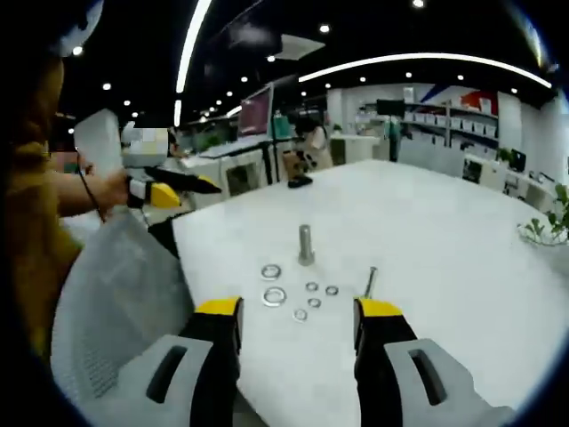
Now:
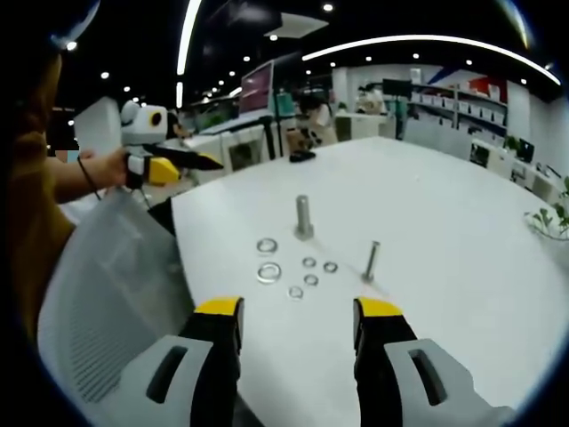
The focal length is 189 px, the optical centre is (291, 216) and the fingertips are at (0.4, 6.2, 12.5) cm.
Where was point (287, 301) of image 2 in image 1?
[292, 323]
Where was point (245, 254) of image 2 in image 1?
[250, 279]
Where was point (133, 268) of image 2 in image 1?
[136, 286]
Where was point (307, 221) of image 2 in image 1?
[309, 248]
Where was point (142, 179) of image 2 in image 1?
[144, 201]
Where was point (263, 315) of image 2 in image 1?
[269, 336]
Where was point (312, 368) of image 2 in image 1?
[316, 386]
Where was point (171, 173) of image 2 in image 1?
[172, 199]
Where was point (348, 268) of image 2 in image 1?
[348, 291]
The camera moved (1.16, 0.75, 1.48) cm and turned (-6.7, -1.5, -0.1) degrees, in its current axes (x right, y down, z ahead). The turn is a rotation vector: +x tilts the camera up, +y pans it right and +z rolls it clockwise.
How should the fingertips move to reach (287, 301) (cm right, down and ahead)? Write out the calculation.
Same point in image 1: (292, 323)
Lens distortion: significant, but it mostly cancels in the depth
With the camera's turn undone = (292, 323) rotated by (6.7, 1.5, 0.1) degrees = (297, 296)
Parallax in x = 297 - 287 = 10 px
Pixels from centre = 297 - 291 = 6 px
Depth = (focal length * move right - pixels from centre * move ahead) / parallax = (189 * 1.16 - 6 * 1.48) / 10 = (219.24 - 8.88) / 10 = 210.36 / 10 = 21.0 cm
Right of the camera ≈ -0.6 cm
Down from the camera ≈ 10.1 cm
Offset = (right, down, depth) - fingertips = (-0.6, 10.1, 21.0) - (0.4, 6.2, 12.5) = (-1.0, 3.9, 8.5) cm
Between the fingers? no
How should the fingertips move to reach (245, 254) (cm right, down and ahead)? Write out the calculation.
Same point in image 1: (250, 279)
Lens distortion: too large to triangulate
Depth ≈ 27.6 cm
Right of the camera ≈ -7.0 cm
Down from the camera ≈ 5.8 cm
Offset = (right, down, depth) - fingertips = (-7.0, 5.8, 27.6) - (0.4, 6.2, 12.5) = (-7.4, -0.4, 15.1) cm
Between the fingers? no
